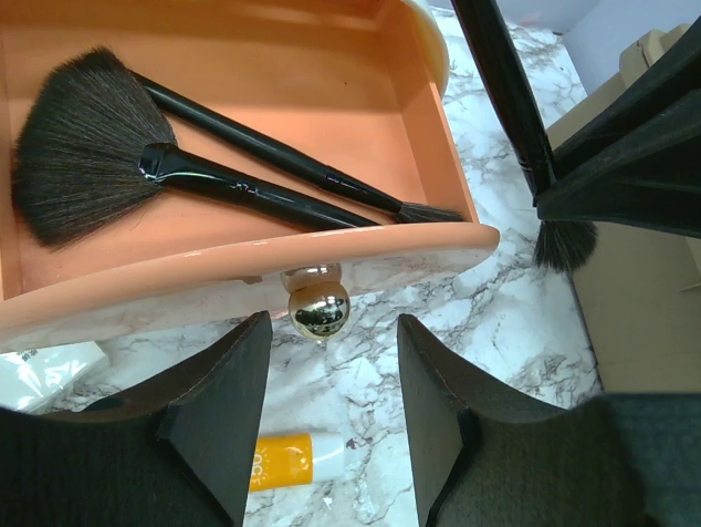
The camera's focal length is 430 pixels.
> Along the viewing direction, how far away is pixel (373, 402)? Reply in plain English.
Pixel (373, 402) sits about 37.7 centimeters away.
> depth from camera for pixel (429, 477)
Reply in plain English.
Its depth is about 8.9 centimeters.
> which of pixel (226, 390) and pixel (133, 104) does the camera see from farther away
Reply in plain English.
Pixel (133, 104) is further.
> What's the spatial distance between pixel (399, 39) and pixel (133, 104)? Reply in plain English.
About 14.5 centimeters apart.
> Is it pixel (218, 512) or pixel (556, 100) that's closer to the camera? Reply in plain English.
That's pixel (218, 512).
> Pixel (218, 512) to pixel (429, 477), how far? Reply in plain English.
I'd say 4.5 centimeters.
